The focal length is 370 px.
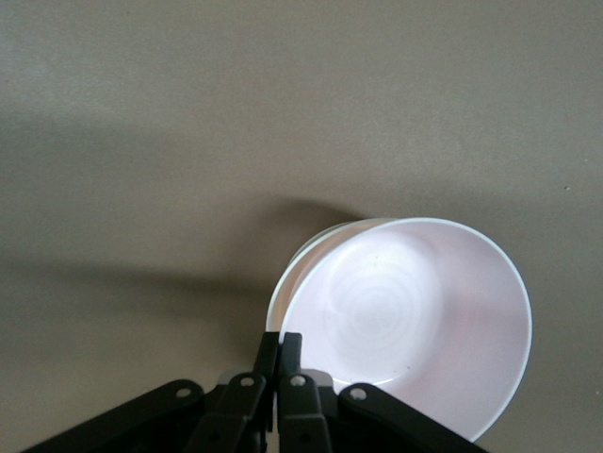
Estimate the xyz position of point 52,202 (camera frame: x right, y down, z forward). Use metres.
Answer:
(-0.139, -0.015, 0.199)

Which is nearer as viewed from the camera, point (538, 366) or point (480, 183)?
point (480, 183)

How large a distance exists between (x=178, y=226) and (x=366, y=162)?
117 mm

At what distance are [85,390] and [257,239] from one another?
14.3 centimetres

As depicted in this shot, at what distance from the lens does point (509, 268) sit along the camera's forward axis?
164 millimetres

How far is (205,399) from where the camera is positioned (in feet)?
0.384

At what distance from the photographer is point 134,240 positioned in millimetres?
210

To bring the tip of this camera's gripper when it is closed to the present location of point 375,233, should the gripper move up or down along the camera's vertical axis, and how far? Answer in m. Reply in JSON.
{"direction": "up", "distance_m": 0.061}

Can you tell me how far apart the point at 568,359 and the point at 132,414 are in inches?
12.04

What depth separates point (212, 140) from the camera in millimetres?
205

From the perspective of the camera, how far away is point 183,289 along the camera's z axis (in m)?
0.220

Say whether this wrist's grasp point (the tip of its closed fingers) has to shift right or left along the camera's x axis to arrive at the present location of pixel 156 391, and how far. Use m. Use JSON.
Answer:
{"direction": "left", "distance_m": 0.036}

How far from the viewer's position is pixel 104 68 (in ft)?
0.621

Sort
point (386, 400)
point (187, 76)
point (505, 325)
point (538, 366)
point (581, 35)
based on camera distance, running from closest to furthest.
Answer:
1. point (386, 400)
2. point (505, 325)
3. point (187, 76)
4. point (581, 35)
5. point (538, 366)

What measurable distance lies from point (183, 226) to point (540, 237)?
0.235 m

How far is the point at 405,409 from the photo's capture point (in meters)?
0.106

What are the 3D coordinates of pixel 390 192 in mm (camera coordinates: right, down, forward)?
(53, -24, 225)

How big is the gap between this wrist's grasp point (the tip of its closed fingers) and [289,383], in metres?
0.047

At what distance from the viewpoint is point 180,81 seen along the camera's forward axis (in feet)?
0.643

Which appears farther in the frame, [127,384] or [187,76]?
[127,384]

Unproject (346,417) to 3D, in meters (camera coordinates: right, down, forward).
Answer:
(0.012, 0.055, 0.107)

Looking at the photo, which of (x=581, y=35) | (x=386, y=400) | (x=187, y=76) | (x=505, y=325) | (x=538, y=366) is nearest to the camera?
(x=386, y=400)

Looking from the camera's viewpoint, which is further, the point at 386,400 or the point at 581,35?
the point at 581,35

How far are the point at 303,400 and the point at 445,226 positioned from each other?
100 millimetres

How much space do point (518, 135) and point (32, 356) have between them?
32.8 cm

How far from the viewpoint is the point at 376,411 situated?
0.104 m

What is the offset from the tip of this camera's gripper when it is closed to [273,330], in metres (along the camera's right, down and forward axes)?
(-0.004, -0.014, 0.011)
